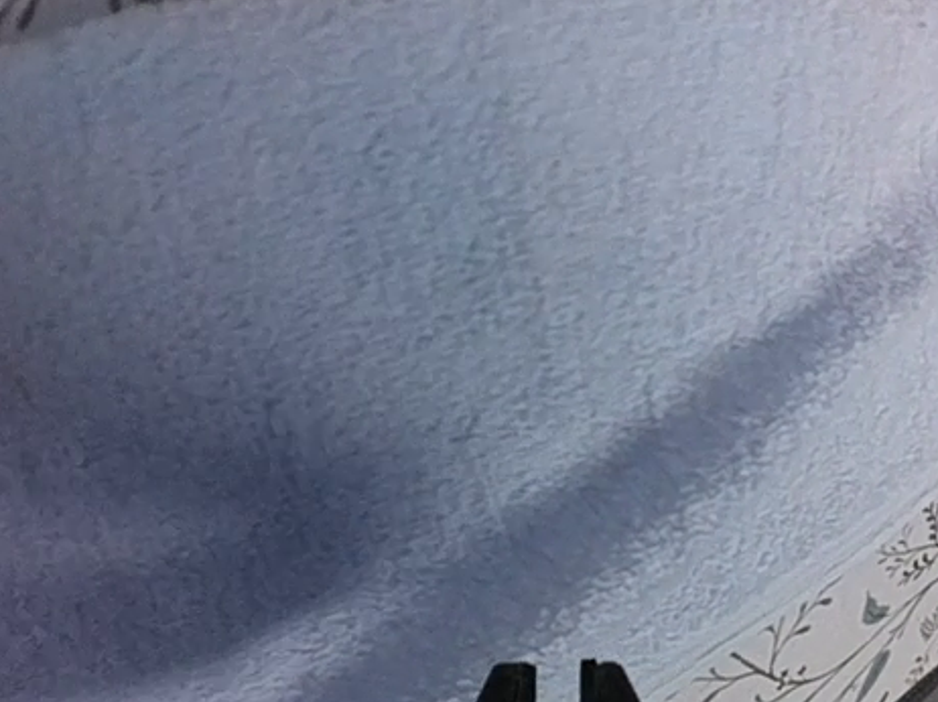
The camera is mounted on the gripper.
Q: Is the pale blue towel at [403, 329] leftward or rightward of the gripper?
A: Confirmed: left.
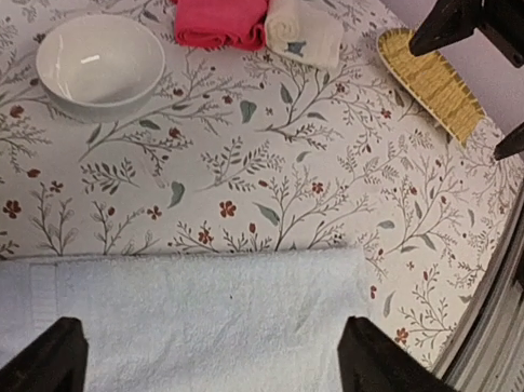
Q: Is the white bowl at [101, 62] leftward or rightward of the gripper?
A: Confirmed: left.
